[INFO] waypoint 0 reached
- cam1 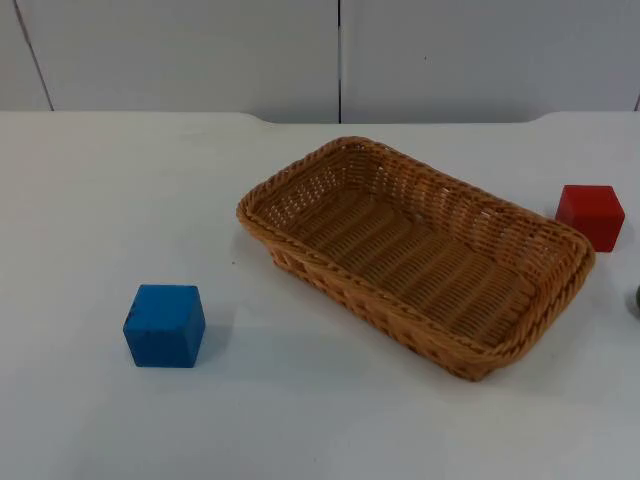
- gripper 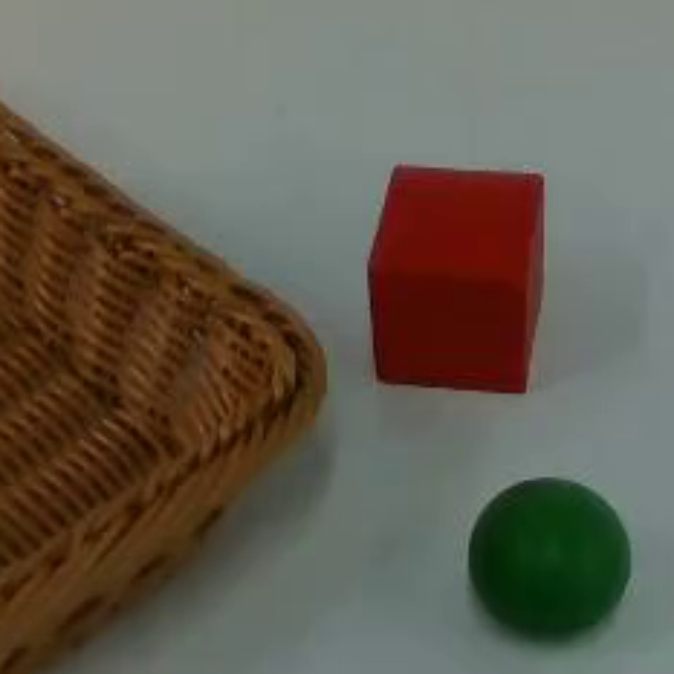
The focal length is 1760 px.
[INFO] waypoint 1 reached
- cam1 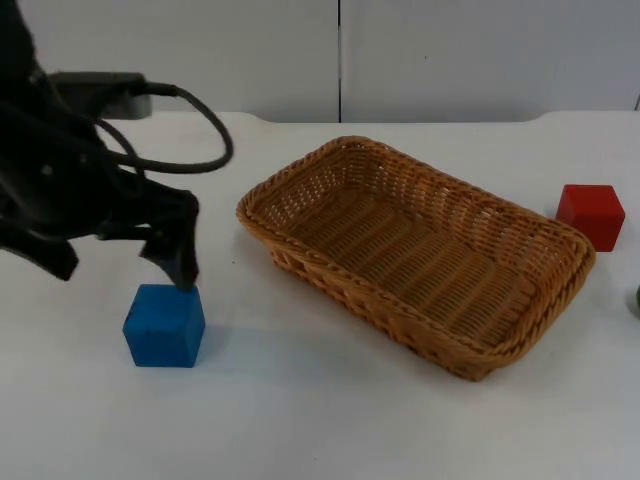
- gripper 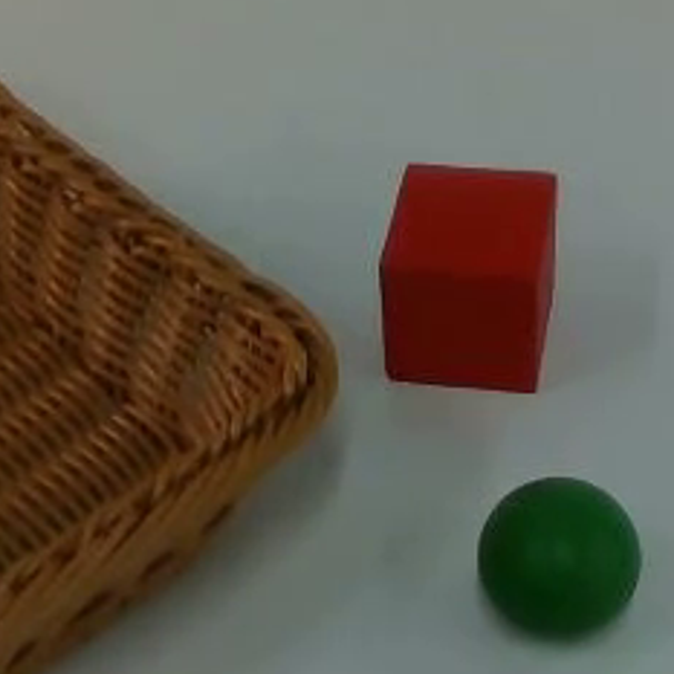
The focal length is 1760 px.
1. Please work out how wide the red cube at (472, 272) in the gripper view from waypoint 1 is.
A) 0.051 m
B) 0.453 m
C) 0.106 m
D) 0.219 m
A) 0.051 m
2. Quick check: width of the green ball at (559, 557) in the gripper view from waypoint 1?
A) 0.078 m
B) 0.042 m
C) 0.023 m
B) 0.042 m
